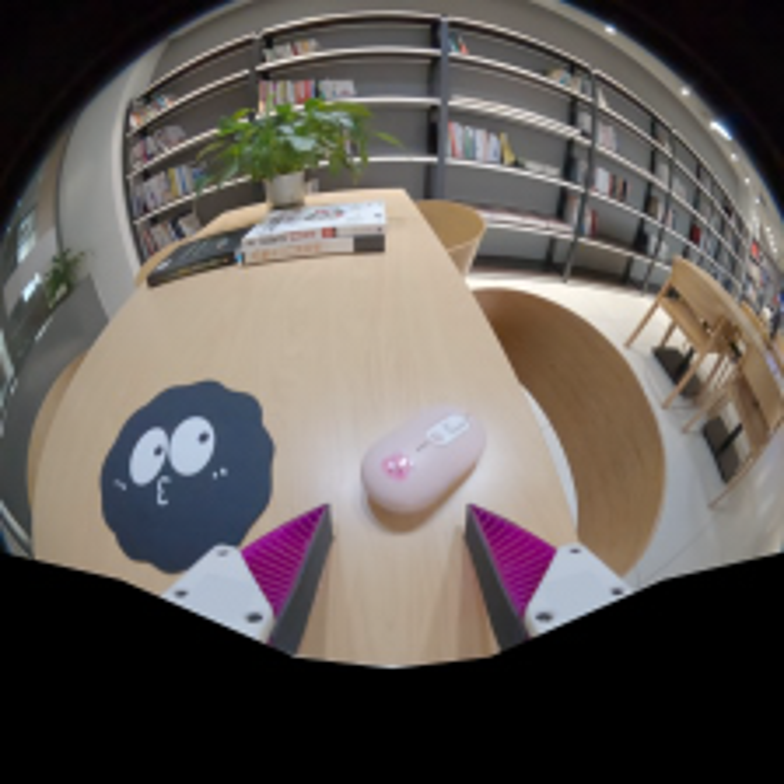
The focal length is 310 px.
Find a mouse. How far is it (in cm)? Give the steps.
Location: (421, 460)
Edges: (400, 427), (447, 489)
Size in the image = sqrt((447 - 400)^2 + (489 - 427)^2) = 78 px
Actual size ≈ 5.3 cm
Depth = focal length * actual size / size in the image = 310 * 5.3 / 78 = 21.1 cm
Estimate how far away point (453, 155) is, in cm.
148.6
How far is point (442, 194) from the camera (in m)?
1.58
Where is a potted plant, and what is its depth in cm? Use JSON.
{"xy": [274, 148], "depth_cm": 44.4}
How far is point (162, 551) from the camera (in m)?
0.16
